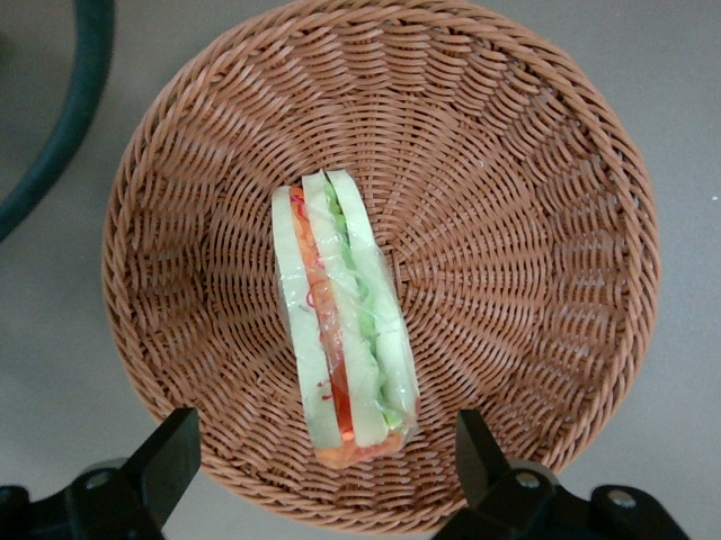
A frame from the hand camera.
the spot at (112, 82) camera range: 27.0 centimetres
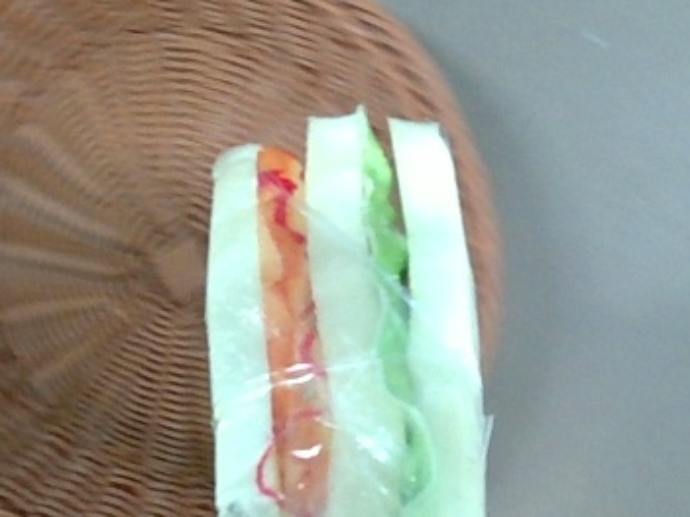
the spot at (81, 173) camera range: 38.3 centimetres
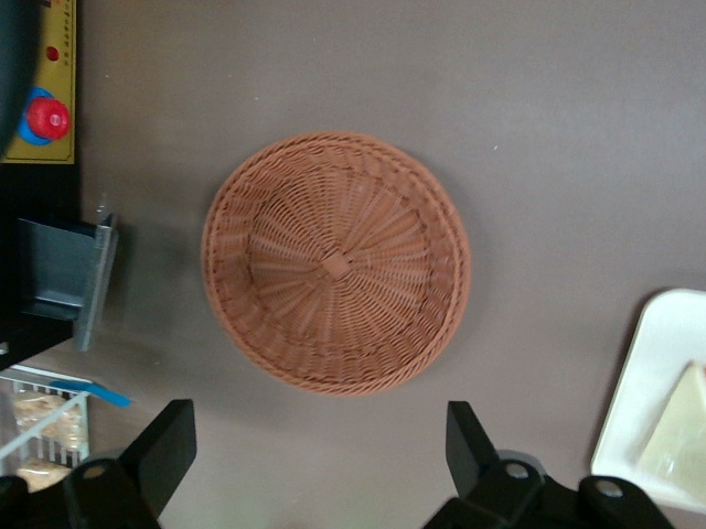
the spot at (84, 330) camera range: 48.4 centimetres
